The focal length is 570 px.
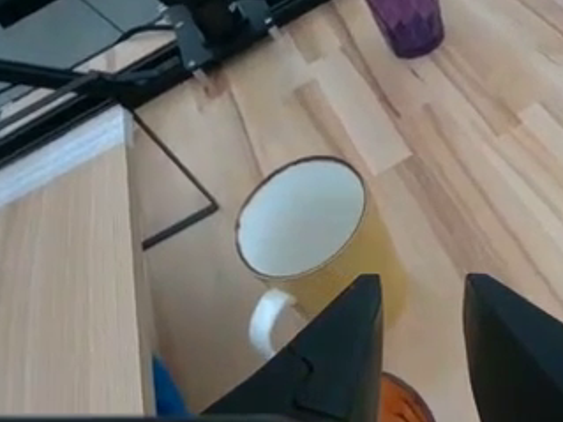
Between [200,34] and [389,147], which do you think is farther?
[200,34]

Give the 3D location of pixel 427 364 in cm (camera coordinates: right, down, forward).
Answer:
(10.4, 10.9, 39.3)

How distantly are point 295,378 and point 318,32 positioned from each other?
679mm

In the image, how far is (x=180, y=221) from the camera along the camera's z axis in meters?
0.60

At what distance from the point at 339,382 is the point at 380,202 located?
0.44 metres

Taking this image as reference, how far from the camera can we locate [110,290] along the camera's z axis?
0.36 meters

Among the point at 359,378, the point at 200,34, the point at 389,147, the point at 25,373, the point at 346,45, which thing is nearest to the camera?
the point at 359,378

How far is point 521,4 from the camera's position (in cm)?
57.2

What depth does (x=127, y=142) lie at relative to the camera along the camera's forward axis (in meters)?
0.46

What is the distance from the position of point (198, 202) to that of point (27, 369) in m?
0.28

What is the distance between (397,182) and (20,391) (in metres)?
0.32

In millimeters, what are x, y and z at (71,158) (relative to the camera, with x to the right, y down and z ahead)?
(-159, -41, 471)

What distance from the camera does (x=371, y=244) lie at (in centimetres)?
35.6

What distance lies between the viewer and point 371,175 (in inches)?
20.56

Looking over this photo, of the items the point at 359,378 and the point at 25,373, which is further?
the point at 25,373

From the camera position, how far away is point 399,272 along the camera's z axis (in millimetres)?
417

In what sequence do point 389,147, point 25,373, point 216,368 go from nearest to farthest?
point 25,373 → point 216,368 → point 389,147

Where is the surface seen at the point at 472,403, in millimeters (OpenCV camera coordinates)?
(126, 128, 364)

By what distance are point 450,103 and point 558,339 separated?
0.49 metres

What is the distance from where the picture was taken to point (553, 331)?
75mm

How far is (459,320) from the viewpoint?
1.316 ft
